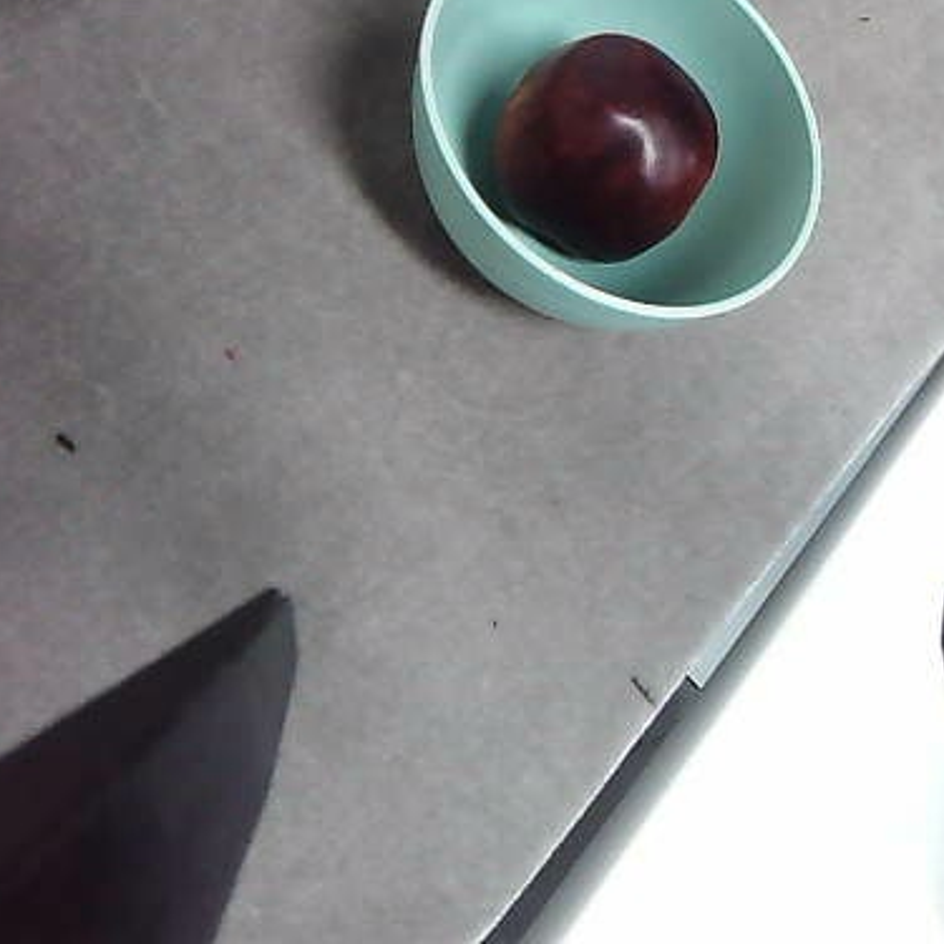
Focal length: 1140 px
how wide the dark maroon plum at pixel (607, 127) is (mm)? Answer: 57
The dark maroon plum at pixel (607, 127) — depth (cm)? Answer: 29.8
